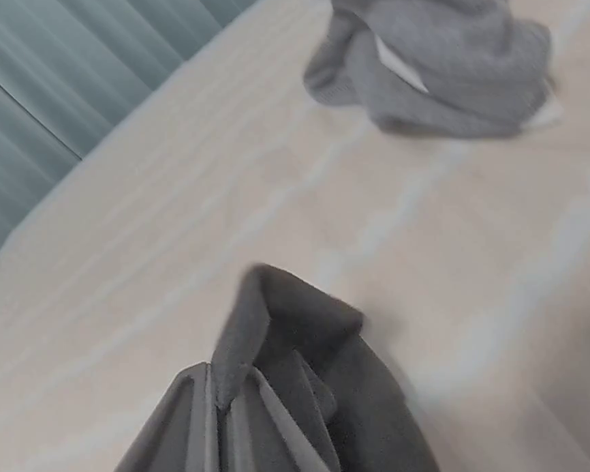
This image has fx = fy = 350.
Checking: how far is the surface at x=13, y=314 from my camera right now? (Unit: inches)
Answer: It's about 17.5 inches away.
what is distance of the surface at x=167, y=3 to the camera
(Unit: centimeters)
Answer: 102.5 centimeters or so.
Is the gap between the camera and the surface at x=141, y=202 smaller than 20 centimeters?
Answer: no
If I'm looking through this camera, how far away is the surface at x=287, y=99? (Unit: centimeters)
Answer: It's 33.4 centimeters away.
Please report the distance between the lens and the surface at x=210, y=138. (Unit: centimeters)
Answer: Roughly 39.3 centimeters.
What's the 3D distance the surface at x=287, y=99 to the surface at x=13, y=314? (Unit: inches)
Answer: It comes to 20.5 inches.
